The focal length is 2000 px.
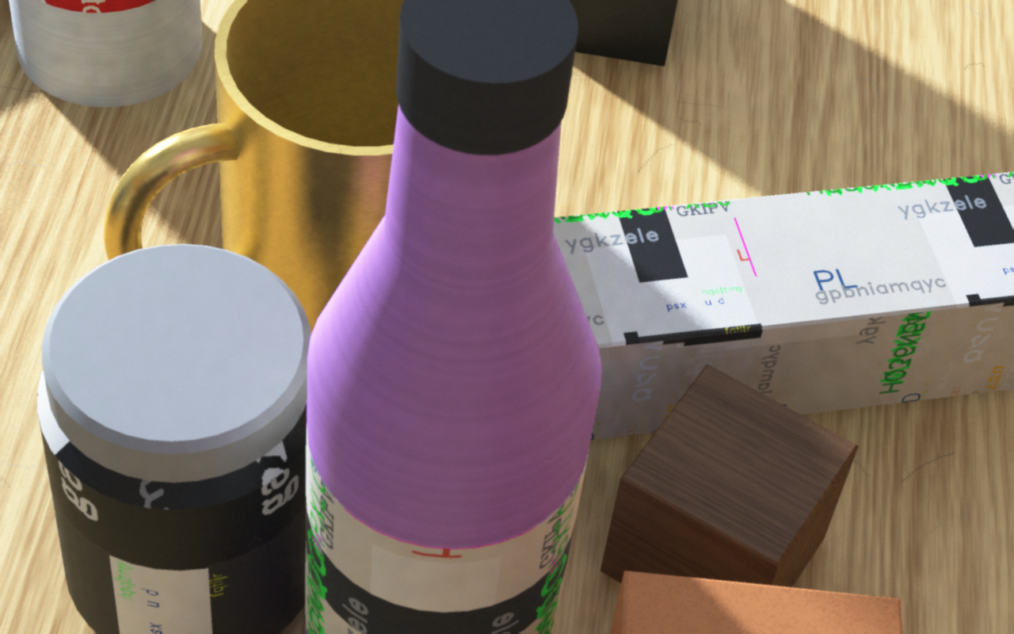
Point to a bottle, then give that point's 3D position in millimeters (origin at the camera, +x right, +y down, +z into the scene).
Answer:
(455, 349), at (-10, 6, 373)

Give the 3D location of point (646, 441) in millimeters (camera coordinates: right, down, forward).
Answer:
(40, 35, 571)

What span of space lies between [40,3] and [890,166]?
273mm

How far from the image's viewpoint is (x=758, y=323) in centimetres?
54.4

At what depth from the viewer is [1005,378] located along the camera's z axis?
587 millimetres

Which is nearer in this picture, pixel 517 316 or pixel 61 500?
pixel 517 316

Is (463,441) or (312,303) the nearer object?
(463,441)

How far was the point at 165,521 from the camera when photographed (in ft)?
1.496

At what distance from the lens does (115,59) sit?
62.2cm

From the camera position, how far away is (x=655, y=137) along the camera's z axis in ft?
2.127

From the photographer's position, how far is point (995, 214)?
577 millimetres

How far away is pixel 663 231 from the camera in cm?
56.2

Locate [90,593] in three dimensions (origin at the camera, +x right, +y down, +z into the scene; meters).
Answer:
(-0.103, 0.069, 0.496)

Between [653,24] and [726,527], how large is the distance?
215 millimetres

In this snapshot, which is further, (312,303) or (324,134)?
(324,134)

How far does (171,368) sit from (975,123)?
323 millimetres

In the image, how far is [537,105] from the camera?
0.334 metres

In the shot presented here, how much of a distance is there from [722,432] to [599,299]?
2.11 inches
